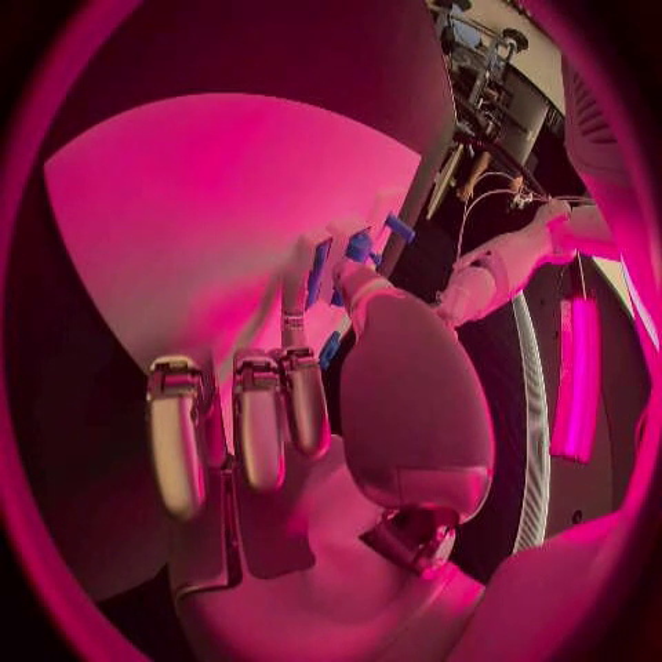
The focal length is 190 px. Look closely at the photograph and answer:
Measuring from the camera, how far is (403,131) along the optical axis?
147mm

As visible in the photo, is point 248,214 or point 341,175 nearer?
point 248,214

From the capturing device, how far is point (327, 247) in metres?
0.131

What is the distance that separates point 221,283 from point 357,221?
0.124 metres

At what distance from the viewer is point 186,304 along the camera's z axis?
0.073m

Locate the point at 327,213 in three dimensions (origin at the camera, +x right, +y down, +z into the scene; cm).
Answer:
(0.1, -7.0, 12.9)

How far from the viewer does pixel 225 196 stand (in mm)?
64

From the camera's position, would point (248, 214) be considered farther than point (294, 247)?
No

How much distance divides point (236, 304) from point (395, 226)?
8.51 inches

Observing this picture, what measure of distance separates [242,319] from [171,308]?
0.049 m

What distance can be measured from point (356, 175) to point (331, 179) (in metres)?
0.033

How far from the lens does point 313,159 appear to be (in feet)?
0.294

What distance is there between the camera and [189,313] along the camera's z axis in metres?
0.076

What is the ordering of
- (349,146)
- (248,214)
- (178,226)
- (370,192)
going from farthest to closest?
1. (370,192)
2. (349,146)
3. (248,214)
4. (178,226)

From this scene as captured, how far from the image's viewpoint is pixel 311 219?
0.118 metres

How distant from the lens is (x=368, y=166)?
0.135 metres

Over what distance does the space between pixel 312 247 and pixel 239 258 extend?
50 mm

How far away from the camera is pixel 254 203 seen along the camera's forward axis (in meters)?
0.078

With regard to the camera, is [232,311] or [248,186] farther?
[232,311]

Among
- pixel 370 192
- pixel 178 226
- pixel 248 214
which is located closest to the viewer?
pixel 178 226

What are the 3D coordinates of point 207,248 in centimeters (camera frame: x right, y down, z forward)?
(-5.3, -2.9, 6.9)

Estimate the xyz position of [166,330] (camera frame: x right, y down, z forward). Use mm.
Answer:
(-75, 0, 68)

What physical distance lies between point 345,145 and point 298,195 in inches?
1.86
